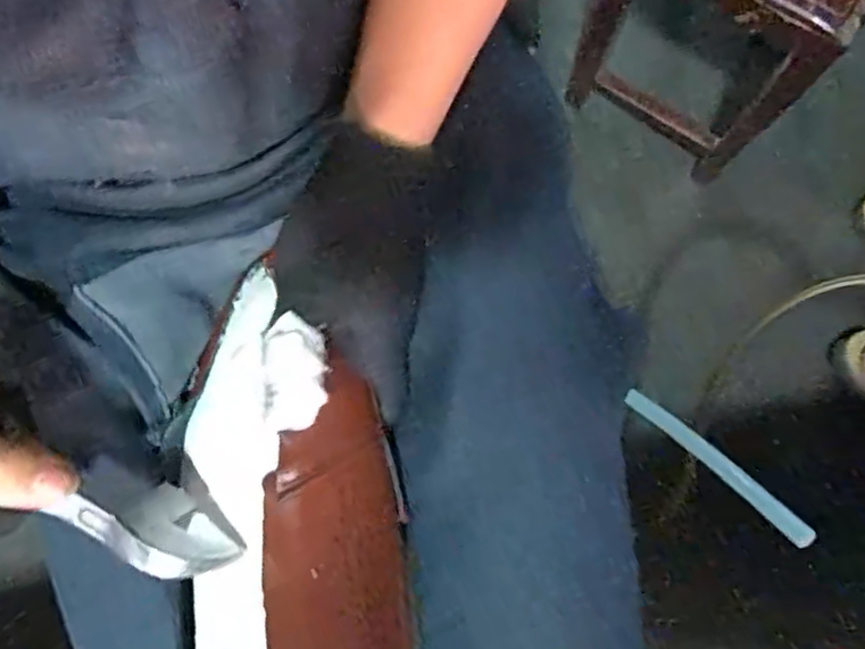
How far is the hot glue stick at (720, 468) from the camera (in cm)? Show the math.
Opposite edges: (629, 391), (812, 543)
Physical size ≈ 14.8 cm
Size in pixels = √((812 − 629)² + (543 − 391)²) = 238 px
Focal length ≈ 730 px
Distance = focal length × physical size ÷ size in pixels = 730 × 14.8 ÷ 238 = 45.4 cm
